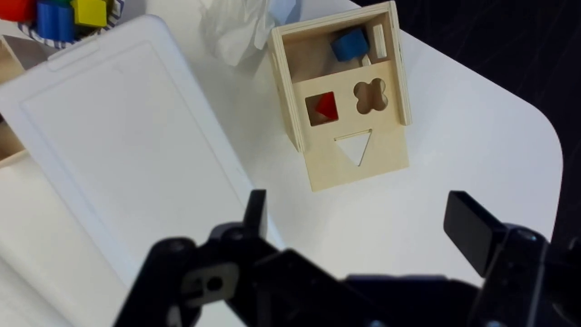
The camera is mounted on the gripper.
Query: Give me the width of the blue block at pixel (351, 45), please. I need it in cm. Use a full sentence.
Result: From the image, the width of the blue block at pixel (351, 45) is estimated at 3 cm.
